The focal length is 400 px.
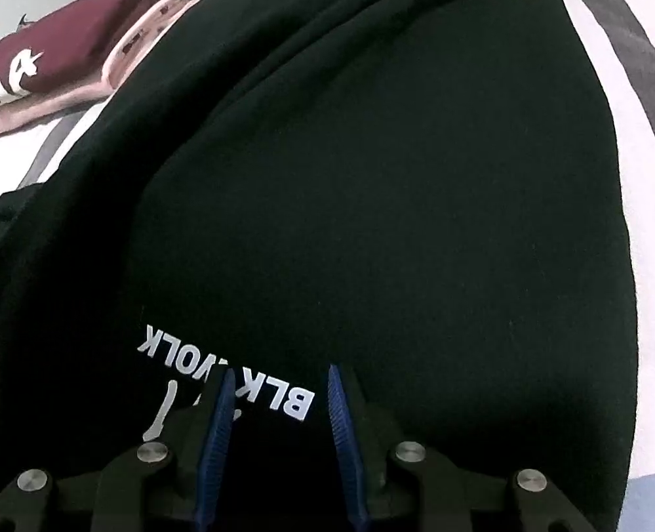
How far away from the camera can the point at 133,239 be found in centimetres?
15.4

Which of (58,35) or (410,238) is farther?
(58,35)

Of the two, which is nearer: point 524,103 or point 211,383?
point 211,383

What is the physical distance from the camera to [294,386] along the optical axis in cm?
12.2

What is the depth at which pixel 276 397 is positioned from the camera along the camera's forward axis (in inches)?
4.81

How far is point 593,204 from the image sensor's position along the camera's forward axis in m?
0.125

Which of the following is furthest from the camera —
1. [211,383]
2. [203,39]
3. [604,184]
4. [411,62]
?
[203,39]

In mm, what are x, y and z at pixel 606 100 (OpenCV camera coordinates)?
(129, -75, 141)

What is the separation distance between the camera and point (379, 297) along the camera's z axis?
0.126 m

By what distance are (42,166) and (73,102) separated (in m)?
0.064

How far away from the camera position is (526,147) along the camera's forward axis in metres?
0.140

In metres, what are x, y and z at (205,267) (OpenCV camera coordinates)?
(-0.044, 0.001, 0.142)

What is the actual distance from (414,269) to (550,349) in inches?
2.01

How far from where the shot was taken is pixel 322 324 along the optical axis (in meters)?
0.127

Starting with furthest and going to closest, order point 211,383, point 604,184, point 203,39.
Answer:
point 203,39 > point 604,184 > point 211,383

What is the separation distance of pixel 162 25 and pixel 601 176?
332mm

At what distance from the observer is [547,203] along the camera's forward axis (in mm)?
129

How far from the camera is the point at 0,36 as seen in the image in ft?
3.835

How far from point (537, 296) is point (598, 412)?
4.2cm

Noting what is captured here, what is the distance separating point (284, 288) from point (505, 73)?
13.8 cm

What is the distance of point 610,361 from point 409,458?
0.079 meters

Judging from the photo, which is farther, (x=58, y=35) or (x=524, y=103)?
(x=58, y=35)

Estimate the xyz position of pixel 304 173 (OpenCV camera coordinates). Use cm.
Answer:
(-0.8, -3.5, 15.0)
